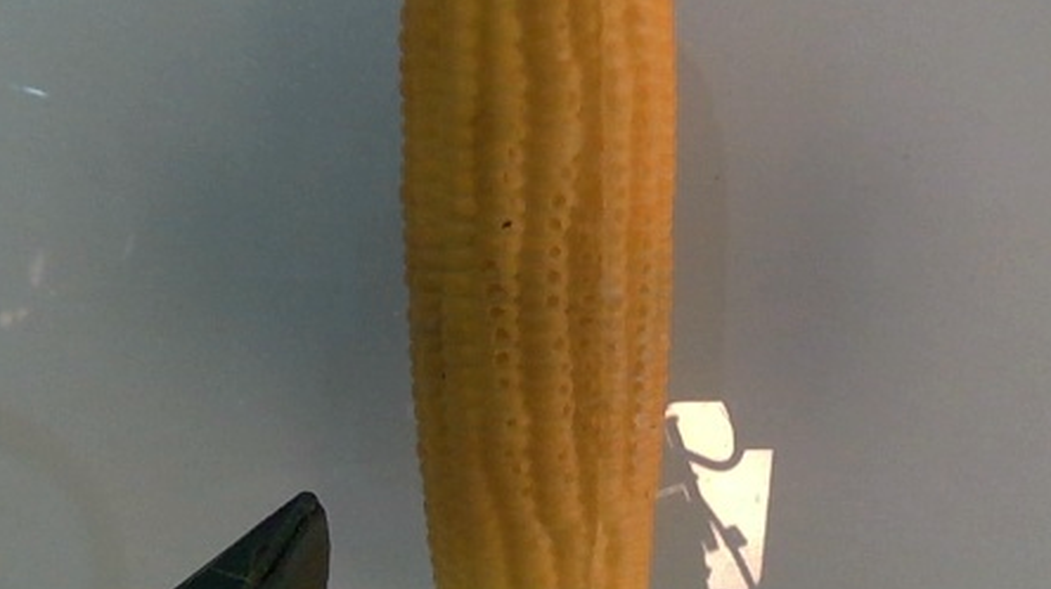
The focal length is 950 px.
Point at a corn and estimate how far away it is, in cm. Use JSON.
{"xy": [538, 5], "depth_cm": 15.7}
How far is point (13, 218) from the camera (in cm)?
20.3
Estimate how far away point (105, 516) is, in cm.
21.0
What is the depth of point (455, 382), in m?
0.161
